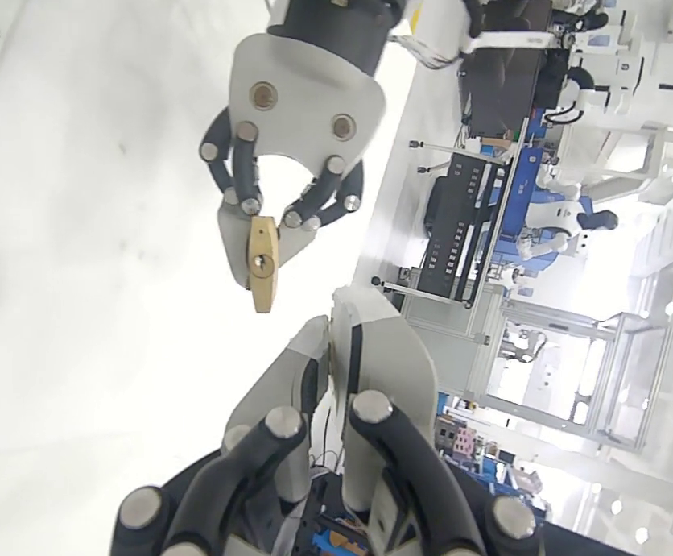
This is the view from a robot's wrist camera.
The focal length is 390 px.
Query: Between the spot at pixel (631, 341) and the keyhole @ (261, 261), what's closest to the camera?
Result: Closer: the keyhole @ (261, 261)
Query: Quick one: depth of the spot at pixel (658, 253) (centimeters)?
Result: Maybe 583.5cm.
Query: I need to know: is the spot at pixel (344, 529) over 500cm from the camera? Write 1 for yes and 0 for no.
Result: 0
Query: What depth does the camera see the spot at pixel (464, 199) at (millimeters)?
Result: Its depth is about 2908mm.
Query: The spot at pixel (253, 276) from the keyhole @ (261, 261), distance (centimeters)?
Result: Around 0.9cm.
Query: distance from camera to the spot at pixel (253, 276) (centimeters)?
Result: That's 19.4cm.
